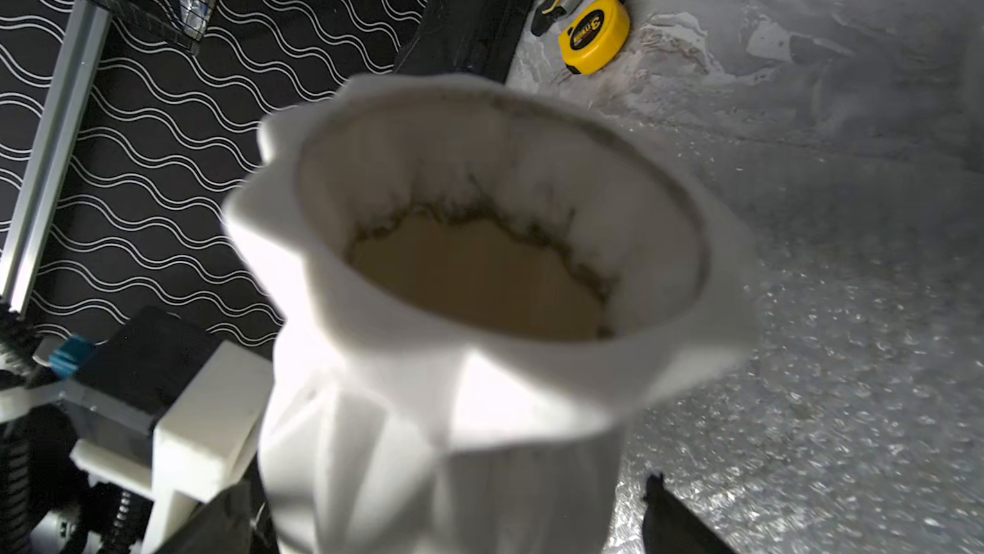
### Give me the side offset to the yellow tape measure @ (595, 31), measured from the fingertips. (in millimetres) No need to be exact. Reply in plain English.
I'd say 119 millimetres right.

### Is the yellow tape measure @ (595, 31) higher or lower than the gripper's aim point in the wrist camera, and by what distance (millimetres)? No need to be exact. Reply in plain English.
Offset is 96 millimetres up.

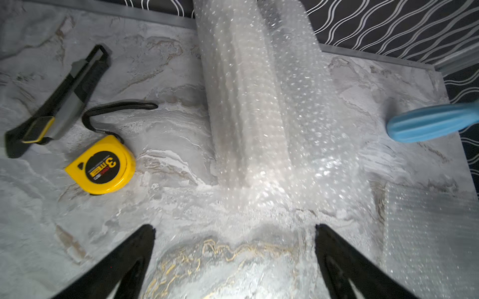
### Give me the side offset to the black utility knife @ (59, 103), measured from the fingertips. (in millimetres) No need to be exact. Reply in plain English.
I'd say 208 millimetres left.

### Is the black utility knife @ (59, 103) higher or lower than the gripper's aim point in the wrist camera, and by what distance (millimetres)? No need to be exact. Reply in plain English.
Offset is 38 millimetres up.

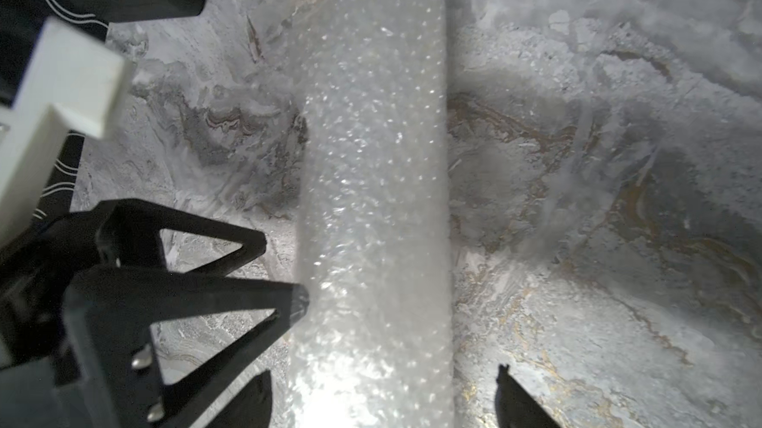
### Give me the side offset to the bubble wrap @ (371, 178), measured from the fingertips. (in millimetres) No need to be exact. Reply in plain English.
I'd say 11 millimetres left.

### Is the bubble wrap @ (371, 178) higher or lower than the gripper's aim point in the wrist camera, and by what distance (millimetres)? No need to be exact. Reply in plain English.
Offset is 42 millimetres up.

